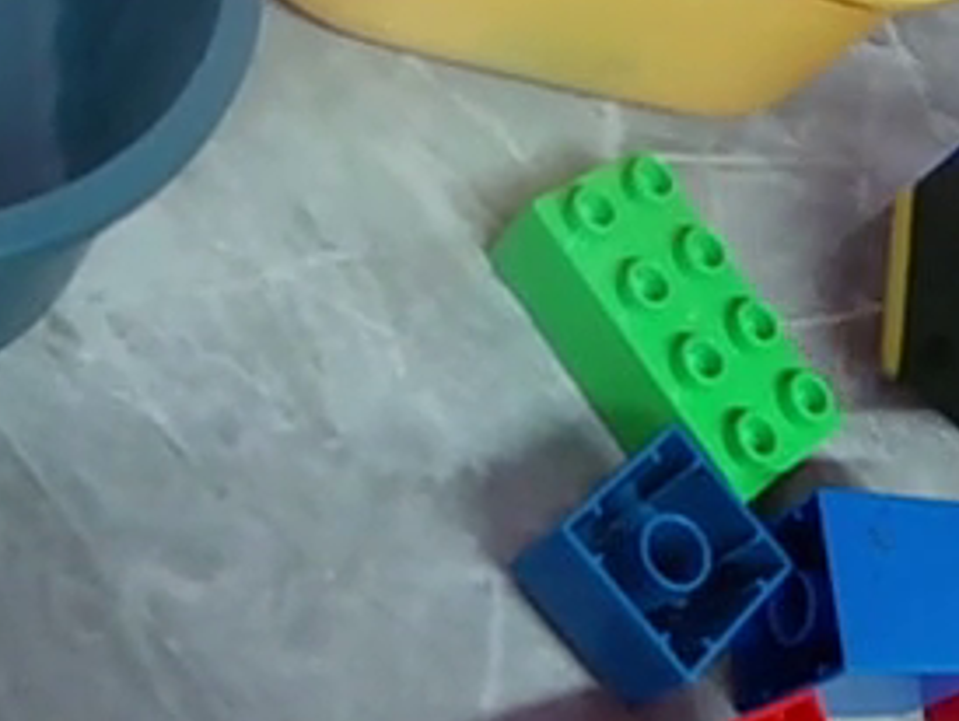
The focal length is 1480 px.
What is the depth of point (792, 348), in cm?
26.9
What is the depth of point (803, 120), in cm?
33.1
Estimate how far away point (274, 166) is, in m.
0.255
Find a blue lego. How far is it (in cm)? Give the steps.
Pixel: (659, 565)
Edges: (570, 649), (740, 503)
Apparent size = sqrt((740 - 570)^2 + (649 - 503)^2) = 224 px
Actual size: about 3.8 cm
Distance from the camera = focal length * actual size / apparent size = 1480 * 3.8 / 224 = 25.1 cm
